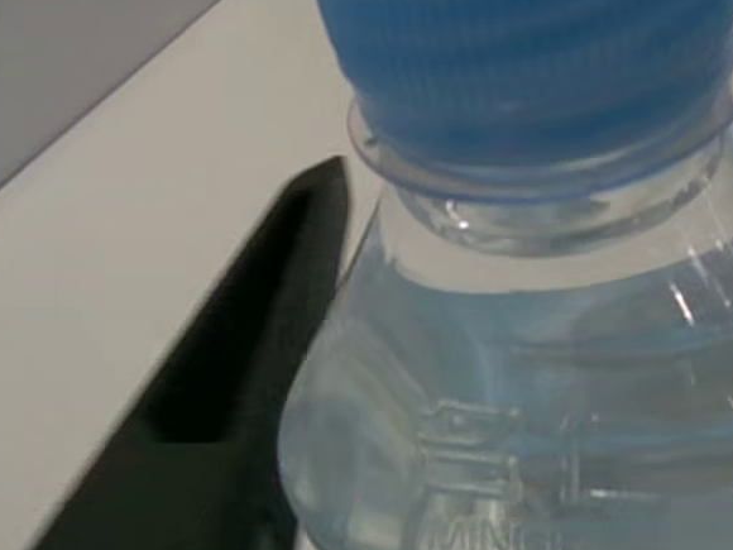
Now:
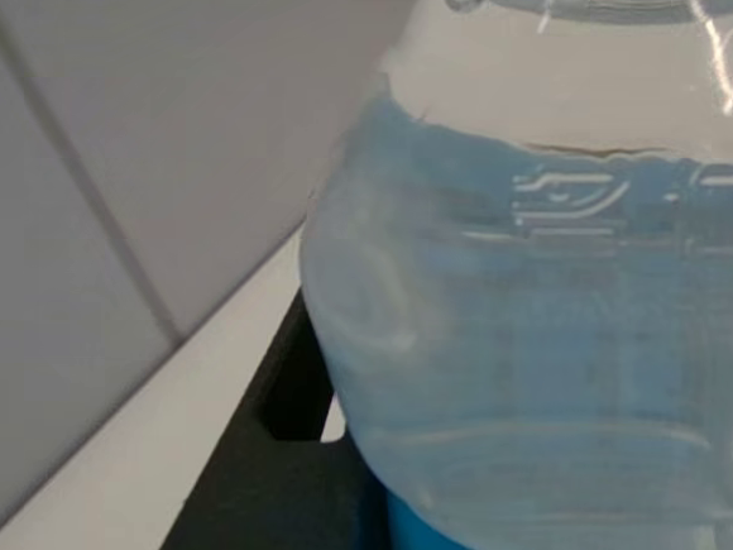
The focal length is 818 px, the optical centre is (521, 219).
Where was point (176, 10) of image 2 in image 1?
out of view
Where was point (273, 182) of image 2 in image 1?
out of view
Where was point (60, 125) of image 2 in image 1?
out of view
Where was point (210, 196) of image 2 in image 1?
out of view
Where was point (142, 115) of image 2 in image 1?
out of view
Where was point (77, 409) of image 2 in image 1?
out of view
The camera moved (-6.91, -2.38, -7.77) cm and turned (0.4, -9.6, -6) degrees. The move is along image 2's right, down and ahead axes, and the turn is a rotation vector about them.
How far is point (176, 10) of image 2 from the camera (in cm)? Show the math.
In image 1: out of view, so can't triangulate
Depth by eye ≈ 38.3 cm
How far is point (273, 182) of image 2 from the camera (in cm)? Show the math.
In image 1: out of view, so can't triangulate
Depth by eye ≈ 45.5 cm
